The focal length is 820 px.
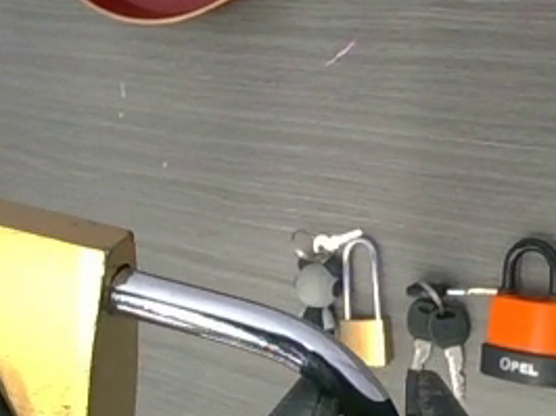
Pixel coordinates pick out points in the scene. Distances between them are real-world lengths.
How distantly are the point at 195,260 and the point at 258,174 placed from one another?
0.061 m

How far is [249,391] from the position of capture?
1.373ft

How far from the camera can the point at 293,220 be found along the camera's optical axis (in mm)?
395

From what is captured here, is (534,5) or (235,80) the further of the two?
(235,80)

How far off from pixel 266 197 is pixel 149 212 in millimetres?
81

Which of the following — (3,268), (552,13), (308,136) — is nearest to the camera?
(3,268)

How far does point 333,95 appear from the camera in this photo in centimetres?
37.4

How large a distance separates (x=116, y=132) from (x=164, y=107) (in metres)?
0.040

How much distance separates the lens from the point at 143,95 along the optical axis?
1.478 feet

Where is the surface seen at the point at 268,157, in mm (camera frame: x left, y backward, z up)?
(4, -402, 25)

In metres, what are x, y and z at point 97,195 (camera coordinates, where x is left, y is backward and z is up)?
(0.100, -0.479, 0.008)

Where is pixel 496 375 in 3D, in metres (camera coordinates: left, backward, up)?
(-0.087, -0.323, -0.066)

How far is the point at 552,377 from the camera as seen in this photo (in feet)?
1.017

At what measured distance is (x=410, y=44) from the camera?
34.6 centimetres

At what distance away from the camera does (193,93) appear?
0.428m

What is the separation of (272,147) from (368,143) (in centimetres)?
5.5

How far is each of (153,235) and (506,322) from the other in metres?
0.209

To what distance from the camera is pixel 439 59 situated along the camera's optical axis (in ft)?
1.111

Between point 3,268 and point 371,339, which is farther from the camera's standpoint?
point 371,339

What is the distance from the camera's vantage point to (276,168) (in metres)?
0.399

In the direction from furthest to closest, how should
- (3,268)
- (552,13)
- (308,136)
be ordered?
(308,136)
(552,13)
(3,268)

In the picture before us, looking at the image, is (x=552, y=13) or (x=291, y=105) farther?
(x=291, y=105)

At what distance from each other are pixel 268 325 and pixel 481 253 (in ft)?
0.751
